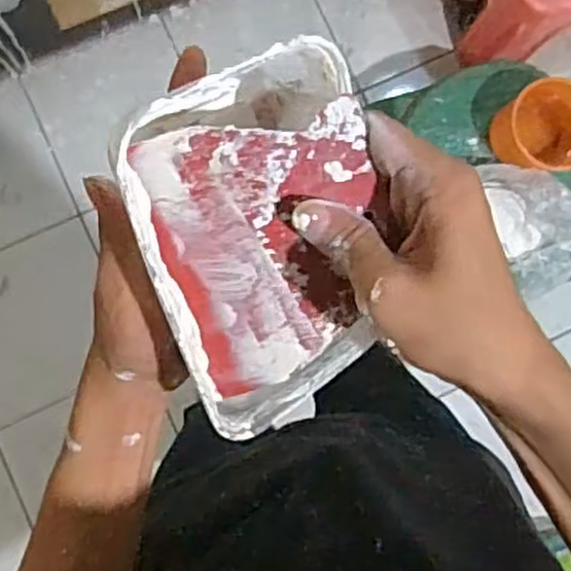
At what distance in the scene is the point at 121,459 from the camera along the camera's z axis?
394mm

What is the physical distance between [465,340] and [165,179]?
0.14 meters

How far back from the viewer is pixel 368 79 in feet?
4.74

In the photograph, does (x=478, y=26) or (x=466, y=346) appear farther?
(x=478, y=26)

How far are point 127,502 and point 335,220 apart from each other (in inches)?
7.51

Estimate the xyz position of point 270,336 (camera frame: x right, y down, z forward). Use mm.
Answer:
(-7, 23, 352)

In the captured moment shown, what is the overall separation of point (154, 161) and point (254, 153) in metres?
0.04

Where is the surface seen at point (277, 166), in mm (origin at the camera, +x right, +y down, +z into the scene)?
(-4, -52, 321)

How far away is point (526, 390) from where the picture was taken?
31.4 cm

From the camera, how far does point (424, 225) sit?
0.31 meters

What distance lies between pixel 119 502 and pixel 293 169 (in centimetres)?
19.8

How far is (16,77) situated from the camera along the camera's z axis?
1.34 m

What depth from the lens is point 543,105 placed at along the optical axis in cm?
115.0

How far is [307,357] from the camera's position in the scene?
1.159 ft

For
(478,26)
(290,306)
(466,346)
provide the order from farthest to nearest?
(478,26)
(290,306)
(466,346)

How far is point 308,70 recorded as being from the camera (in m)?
0.34

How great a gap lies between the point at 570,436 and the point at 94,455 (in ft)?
0.74

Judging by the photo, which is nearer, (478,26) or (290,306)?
(290,306)

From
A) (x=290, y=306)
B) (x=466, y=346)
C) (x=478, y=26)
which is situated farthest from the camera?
(x=478, y=26)

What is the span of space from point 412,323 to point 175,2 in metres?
1.24

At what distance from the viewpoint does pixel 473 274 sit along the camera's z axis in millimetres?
298

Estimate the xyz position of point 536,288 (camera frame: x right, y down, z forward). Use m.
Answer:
(0.360, 0.002, 1.097)
